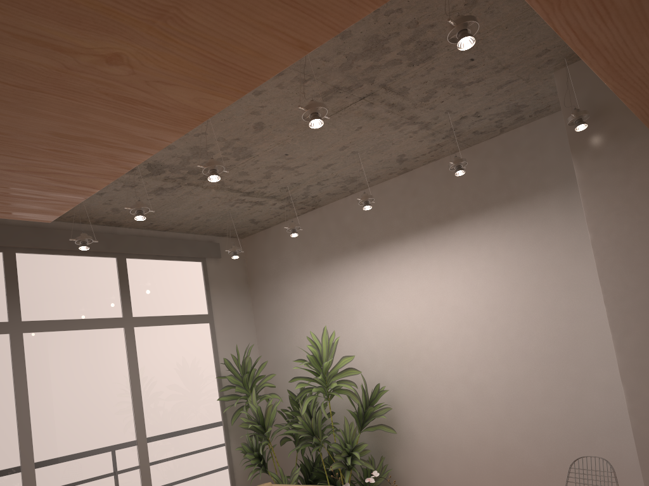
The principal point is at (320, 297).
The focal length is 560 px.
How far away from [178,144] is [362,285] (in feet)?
7.87

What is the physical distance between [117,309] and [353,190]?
2.55 m

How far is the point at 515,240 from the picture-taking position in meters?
4.56

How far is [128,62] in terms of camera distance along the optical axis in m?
1.50

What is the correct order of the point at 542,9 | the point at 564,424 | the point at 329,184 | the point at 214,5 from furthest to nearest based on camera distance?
the point at 329,184 → the point at 564,424 → the point at 542,9 → the point at 214,5

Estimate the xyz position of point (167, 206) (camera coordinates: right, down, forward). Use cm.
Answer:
(-141, -83, 514)

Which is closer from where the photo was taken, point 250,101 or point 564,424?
point 250,101

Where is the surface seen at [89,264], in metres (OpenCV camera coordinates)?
(-2.15, -0.30, 5.22)

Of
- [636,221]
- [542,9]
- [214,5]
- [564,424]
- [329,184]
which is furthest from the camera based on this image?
[329,184]

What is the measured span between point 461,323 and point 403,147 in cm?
158

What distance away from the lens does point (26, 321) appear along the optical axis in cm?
470

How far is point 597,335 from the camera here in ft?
13.6

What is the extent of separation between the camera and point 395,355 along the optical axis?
5322 mm

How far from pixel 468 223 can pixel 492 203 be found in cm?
26

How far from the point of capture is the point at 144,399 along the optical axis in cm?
536

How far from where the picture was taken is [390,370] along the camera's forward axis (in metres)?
5.37

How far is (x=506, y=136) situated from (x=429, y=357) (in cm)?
201

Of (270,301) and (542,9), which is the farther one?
(270,301)

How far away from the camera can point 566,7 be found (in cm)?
187

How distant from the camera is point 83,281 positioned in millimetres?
5144

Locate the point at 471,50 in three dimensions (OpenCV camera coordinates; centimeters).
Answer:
(87, -143, 323)

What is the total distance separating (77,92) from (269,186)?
3.46 m

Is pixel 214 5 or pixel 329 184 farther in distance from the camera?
pixel 329 184
